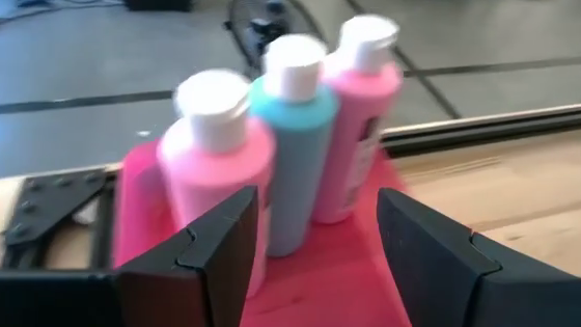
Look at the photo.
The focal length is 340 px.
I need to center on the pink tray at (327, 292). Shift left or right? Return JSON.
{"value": "right"}
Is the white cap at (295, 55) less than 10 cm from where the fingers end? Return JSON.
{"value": true}
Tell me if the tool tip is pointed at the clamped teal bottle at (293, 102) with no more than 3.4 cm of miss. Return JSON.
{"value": true}
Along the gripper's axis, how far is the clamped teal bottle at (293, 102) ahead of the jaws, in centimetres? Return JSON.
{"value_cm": 6.7}
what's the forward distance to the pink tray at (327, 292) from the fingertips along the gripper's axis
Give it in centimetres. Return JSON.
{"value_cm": 9.5}
